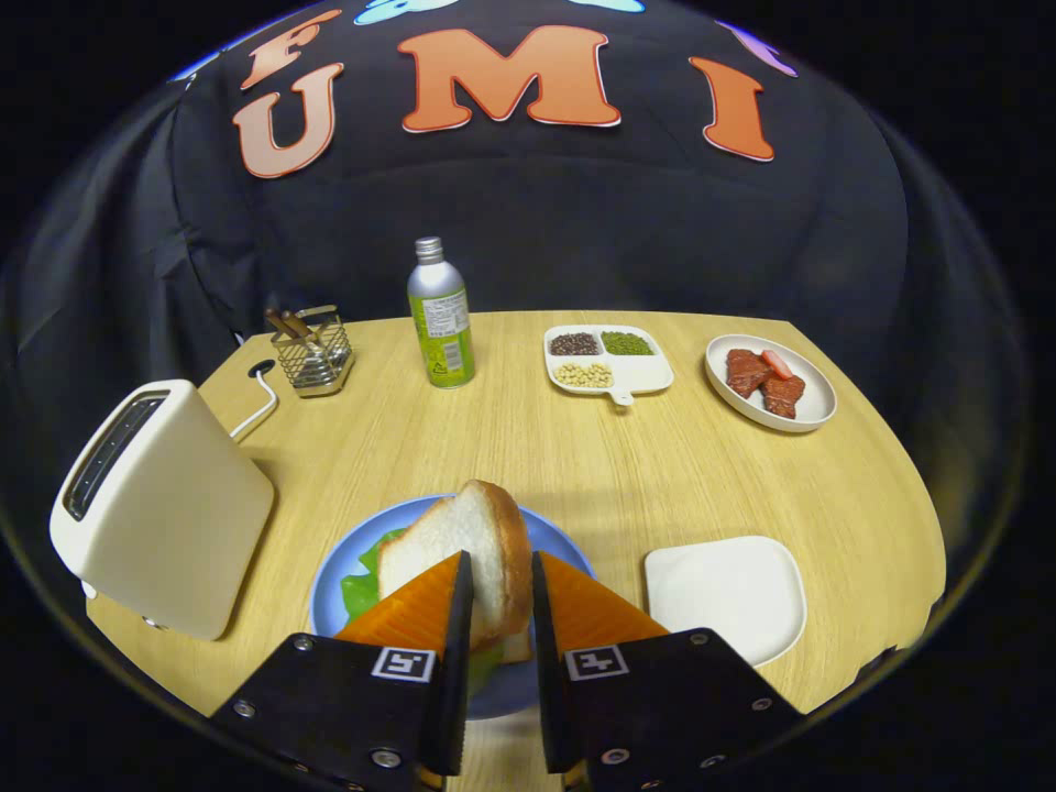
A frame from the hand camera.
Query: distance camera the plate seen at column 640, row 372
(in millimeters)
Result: 431 millimeters.
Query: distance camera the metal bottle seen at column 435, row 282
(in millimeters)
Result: 355 millimeters.
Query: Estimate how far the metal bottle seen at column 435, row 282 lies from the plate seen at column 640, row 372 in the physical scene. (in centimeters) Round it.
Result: 28 centimeters.
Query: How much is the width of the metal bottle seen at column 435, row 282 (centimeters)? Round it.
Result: 6 centimeters.
